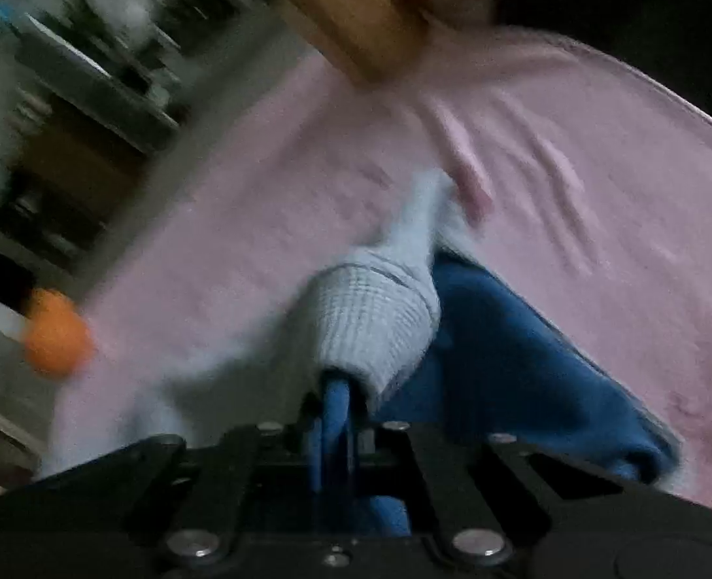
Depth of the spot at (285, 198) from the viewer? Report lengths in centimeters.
40.7
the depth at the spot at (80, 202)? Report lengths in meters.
2.123
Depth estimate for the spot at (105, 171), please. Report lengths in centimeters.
206.3
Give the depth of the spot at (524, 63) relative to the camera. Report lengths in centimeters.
28.6
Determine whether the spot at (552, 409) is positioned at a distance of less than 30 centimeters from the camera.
yes
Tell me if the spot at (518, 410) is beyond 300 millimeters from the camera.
no
